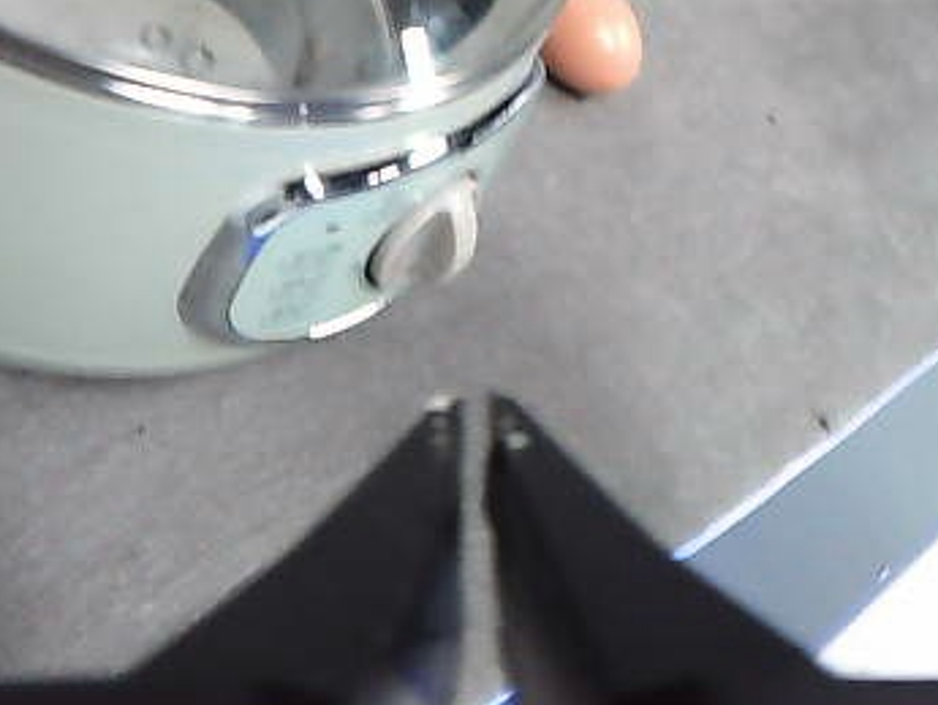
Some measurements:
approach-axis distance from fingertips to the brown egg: 398mm
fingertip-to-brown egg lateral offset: right 50mm
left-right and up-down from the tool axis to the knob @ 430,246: left 12mm, then down 59mm
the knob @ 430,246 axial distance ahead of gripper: 193mm
